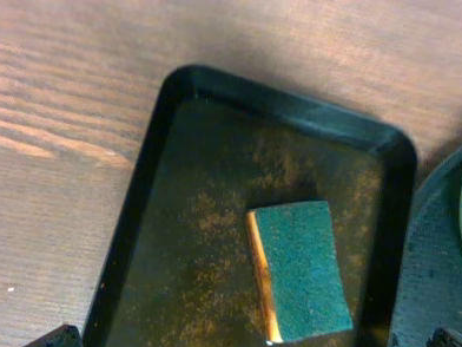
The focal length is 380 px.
Q: What's the grasp width for the green-topped sponge? Tell me briefly.
A: Just about 5.2 cm.
Q: Along whichever side is longest, how long is the green-topped sponge? Tell me briefly.
A: Somewhere around 8.6 cm.
Q: distance camera the rectangular tray
Answer in a sentence.
A: I'd estimate 29.2 cm.
